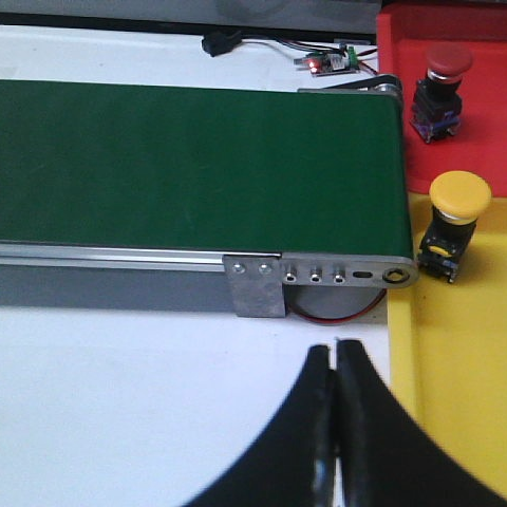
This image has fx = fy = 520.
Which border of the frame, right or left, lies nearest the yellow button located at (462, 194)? Right
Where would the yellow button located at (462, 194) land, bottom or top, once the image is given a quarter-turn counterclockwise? Top
